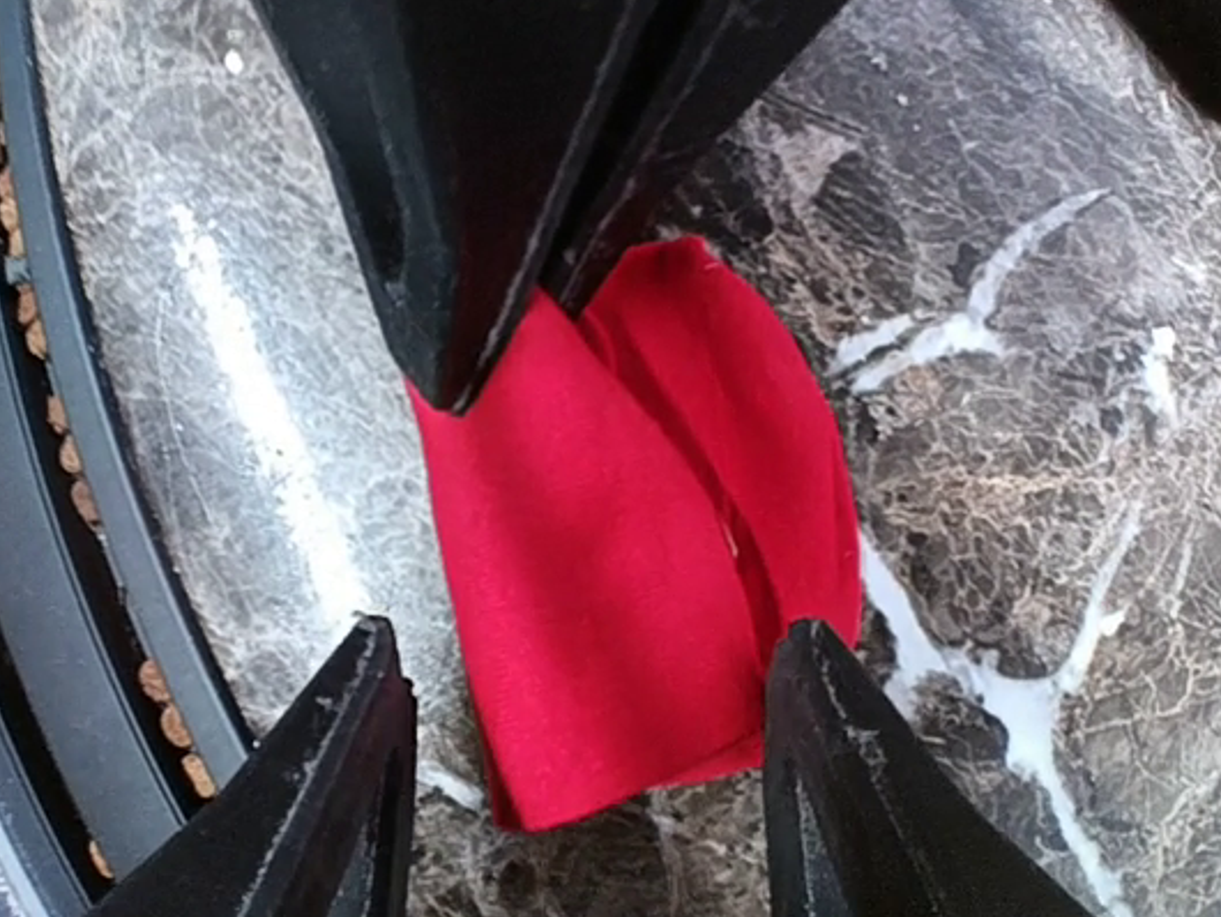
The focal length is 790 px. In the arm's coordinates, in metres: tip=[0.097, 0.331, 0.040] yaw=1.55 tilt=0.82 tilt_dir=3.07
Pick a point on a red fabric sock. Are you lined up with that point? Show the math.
Red fabric sock: pixel (641, 482)
Going straight down, the gripper lands at: (588, 655)
Offset right in the picture: about 0.007 m
Offset up in the picture: about 0.020 m
Picture right, in the arm's axes = (cos(yaw), sin(yaw)) = (cos(1.55), sin(1.55)) = (0.021, 1.000)
Picture up, in the arm's axes = (-sin(yaw), cos(yaw)) = (-1.000, 0.021)
Move = offset right * picture right + offset up * picture up = 0.007 * (0.021, 1.000) + 0.020 * (-1.000, 0.021) = (-0.020, 0.007) m
New position = tip + move = (0.097, 0.331) + (-0.020, 0.007) = (0.077, 0.338) m
Length of the move = sqrt((-0.020)^2 + 0.007^2) = 0.021 m
Lined up (within 0.02 m)? 0.021 >= 0.02, so no
